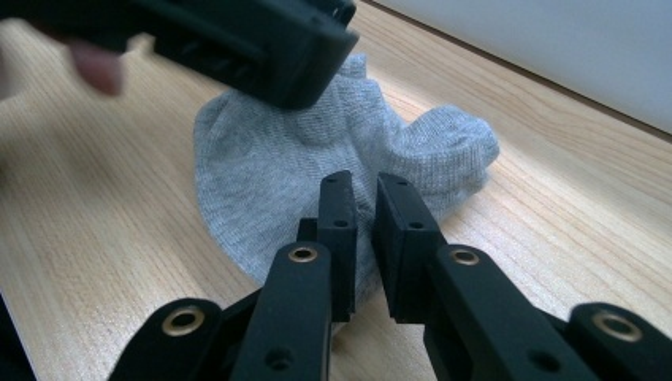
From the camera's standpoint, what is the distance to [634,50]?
4.80 inches

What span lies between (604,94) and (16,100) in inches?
10.25

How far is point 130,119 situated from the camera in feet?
0.499

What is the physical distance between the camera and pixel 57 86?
16.6 cm

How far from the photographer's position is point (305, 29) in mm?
66

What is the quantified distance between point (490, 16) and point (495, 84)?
29 mm

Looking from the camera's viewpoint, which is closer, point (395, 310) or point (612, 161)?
point (395, 310)

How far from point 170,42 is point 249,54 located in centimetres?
1.5

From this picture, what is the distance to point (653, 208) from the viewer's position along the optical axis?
0.390 ft

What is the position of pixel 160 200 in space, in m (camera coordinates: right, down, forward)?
(-0.065, 0.003, 0.128)

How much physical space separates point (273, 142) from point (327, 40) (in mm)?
42

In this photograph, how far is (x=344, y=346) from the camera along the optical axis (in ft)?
0.324

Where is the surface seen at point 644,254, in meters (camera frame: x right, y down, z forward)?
(0.100, 0.020, 0.110)

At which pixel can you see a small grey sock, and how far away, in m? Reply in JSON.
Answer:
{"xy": [317, 159], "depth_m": 0.104}

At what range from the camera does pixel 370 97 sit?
0.099 meters

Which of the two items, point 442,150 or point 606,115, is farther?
point 606,115

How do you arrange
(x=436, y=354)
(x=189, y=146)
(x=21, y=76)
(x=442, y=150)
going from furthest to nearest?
(x=21, y=76)
(x=189, y=146)
(x=442, y=150)
(x=436, y=354)

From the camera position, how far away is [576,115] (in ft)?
0.473
